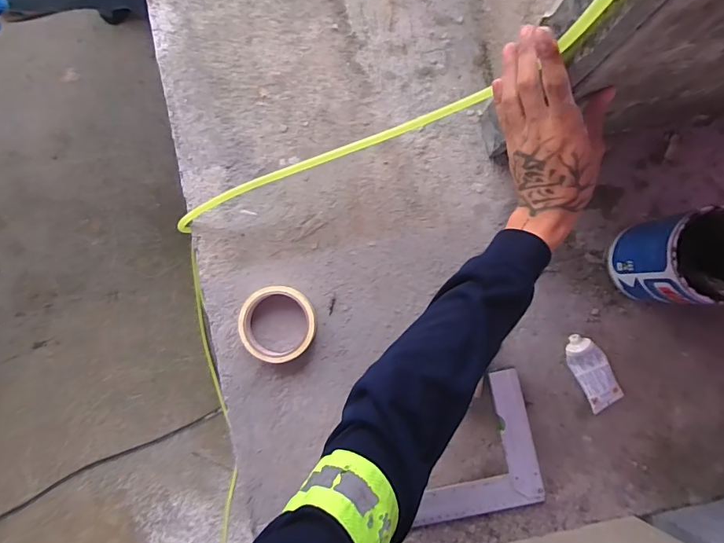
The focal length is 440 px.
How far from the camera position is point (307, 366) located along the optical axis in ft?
1.832

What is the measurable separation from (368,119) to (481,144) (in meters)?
0.150

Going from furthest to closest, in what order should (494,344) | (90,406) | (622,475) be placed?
(90,406) > (622,475) > (494,344)

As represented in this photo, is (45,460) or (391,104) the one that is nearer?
(391,104)

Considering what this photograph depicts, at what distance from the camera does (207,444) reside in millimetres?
1274

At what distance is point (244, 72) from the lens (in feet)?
1.891

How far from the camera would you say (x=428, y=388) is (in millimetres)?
350

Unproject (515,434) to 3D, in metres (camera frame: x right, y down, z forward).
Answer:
(0.189, 0.201, 0.545)

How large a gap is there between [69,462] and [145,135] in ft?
3.215

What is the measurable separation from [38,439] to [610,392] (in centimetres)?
155.9

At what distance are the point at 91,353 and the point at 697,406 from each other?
1.365 metres

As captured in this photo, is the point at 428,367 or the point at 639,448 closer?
the point at 428,367

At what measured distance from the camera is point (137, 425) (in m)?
1.277

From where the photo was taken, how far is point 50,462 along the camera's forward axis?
125.5 centimetres

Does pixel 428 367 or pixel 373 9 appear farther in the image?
pixel 373 9

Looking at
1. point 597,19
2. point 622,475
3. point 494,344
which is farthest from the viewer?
point 622,475

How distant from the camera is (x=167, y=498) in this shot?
4.173ft

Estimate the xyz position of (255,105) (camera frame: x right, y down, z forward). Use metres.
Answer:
(-0.141, -0.219, 0.573)

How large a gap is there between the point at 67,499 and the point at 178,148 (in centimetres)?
127.6

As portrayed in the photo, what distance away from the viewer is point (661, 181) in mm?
558

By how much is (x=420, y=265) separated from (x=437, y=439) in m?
0.260

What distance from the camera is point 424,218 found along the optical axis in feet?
1.856

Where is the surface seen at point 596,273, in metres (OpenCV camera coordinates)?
(0.297, 0.002, 0.563)
